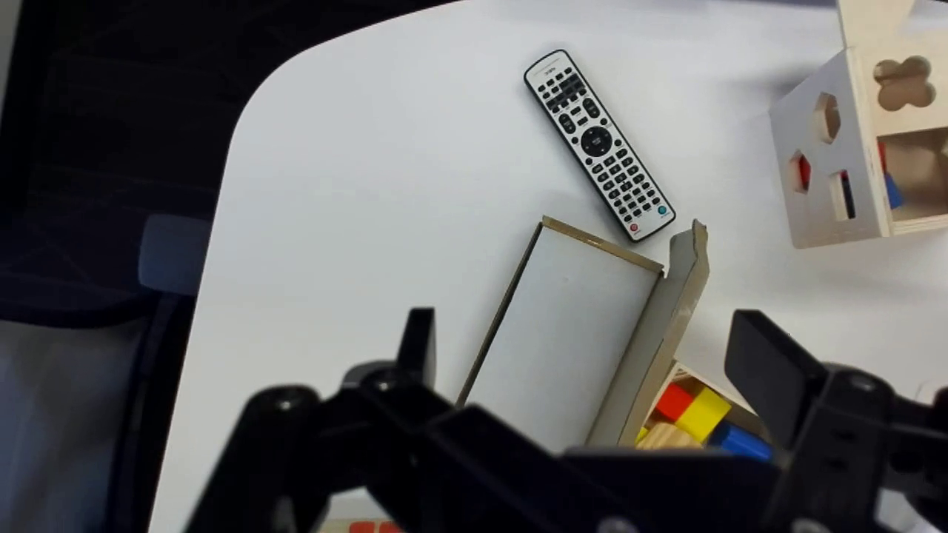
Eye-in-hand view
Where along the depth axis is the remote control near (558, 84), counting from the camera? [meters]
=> around 0.540 meters
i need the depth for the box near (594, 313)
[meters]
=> around 0.500 meters
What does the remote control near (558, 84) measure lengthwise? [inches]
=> around 8.1 inches
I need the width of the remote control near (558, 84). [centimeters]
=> around 4.9 centimeters
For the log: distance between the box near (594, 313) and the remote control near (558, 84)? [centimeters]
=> around 23.0 centimeters
